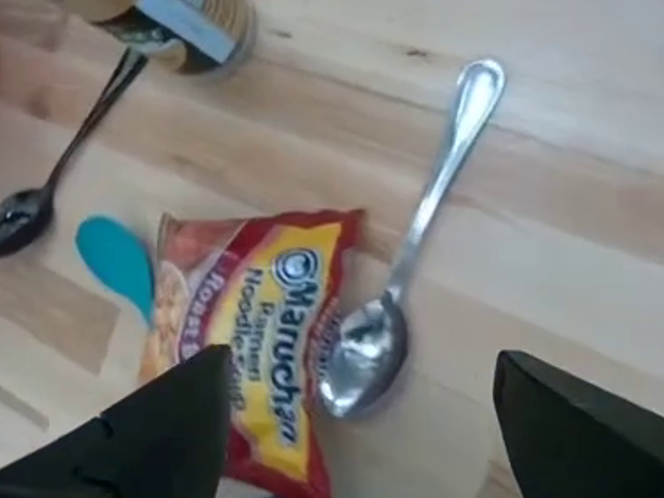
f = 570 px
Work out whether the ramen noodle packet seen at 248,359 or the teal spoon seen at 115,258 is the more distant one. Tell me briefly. The teal spoon is farther.
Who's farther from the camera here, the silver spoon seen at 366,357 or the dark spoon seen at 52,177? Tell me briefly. The dark spoon lies farther out.
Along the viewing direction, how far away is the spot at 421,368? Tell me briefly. Close to 28cm.
